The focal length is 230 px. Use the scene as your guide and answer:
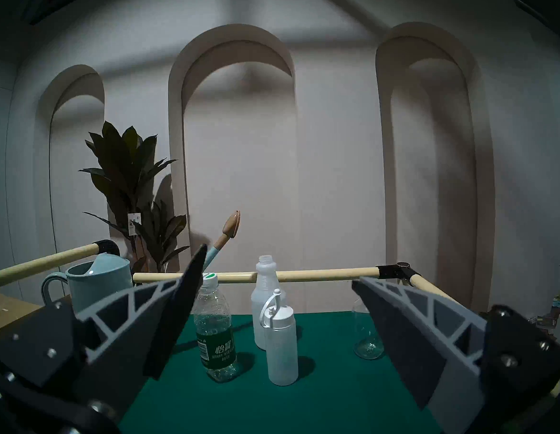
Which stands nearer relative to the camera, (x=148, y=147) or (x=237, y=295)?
(x=148, y=147)

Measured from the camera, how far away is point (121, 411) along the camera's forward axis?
5.7 centimetres

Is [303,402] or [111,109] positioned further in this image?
[111,109]

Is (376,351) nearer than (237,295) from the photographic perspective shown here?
Yes

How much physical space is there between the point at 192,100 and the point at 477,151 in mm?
2049

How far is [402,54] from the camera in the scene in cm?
145.6

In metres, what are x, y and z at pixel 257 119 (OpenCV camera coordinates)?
(-0.154, -0.657, 1.532)

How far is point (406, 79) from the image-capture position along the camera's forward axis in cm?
147.4

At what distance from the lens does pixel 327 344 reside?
18.11 inches

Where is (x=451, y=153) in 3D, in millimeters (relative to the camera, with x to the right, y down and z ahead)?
(1212, -443, 1499)

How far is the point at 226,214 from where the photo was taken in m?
1.602

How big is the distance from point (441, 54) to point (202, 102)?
179.6 cm

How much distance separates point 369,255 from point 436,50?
159.6 cm

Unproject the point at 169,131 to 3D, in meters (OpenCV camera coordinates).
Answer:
(-0.689, -0.534, 1.388)

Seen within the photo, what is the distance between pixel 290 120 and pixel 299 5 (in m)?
0.746

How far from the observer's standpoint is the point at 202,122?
61.12 inches

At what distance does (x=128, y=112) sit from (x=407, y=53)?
6.449 ft

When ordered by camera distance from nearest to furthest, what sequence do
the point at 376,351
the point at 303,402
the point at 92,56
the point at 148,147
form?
the point at 303,402 < the point at 376,351 < the point at 148,147 < the point at 92,56

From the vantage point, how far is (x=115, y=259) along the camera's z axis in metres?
0.386

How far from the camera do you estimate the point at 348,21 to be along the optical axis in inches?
50.25

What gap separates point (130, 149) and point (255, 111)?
2.672ft

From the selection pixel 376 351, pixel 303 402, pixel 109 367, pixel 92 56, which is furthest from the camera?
pixel 92 56

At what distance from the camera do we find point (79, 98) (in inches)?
61.22
